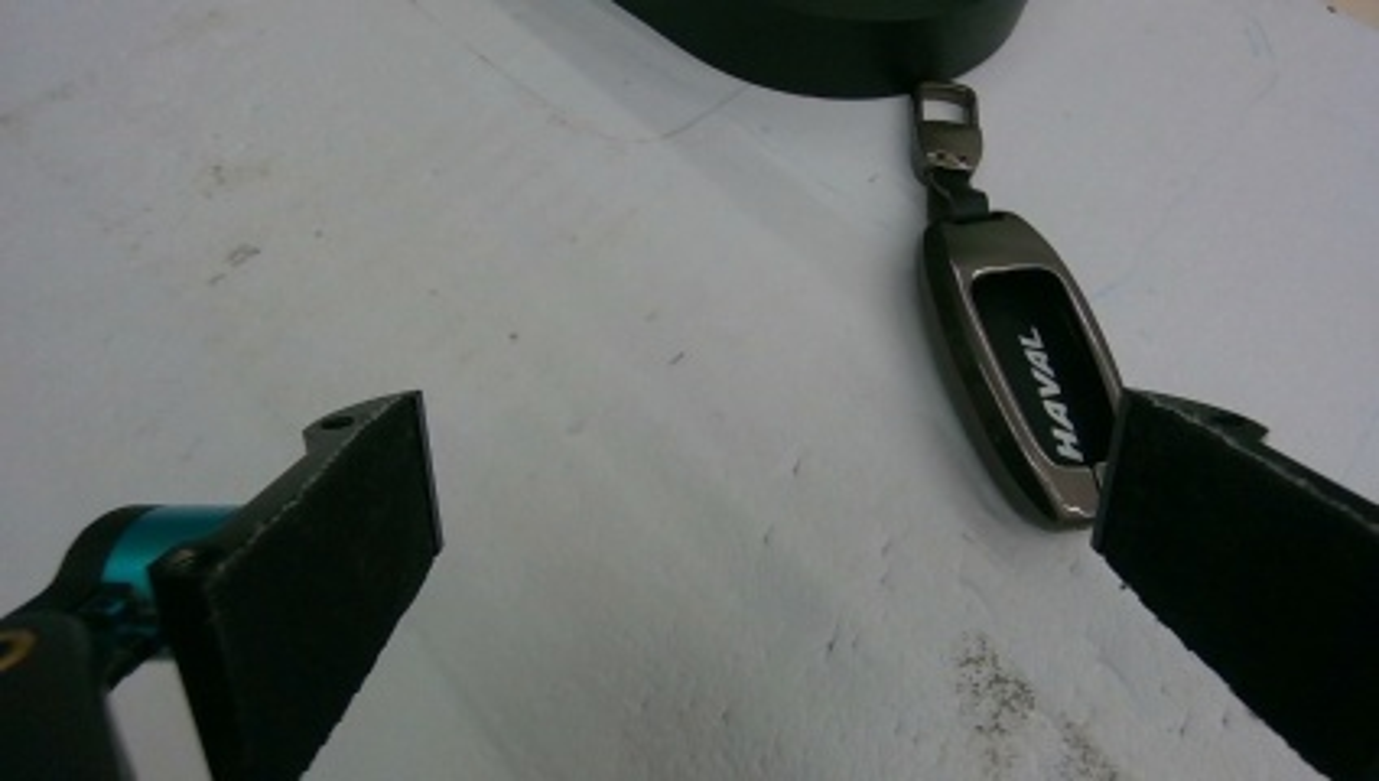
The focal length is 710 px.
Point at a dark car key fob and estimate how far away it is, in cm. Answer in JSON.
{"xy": [1032, 366], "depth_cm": 18.0}
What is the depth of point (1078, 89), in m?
0.239
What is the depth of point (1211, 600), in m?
0.078
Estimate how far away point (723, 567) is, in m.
0.164
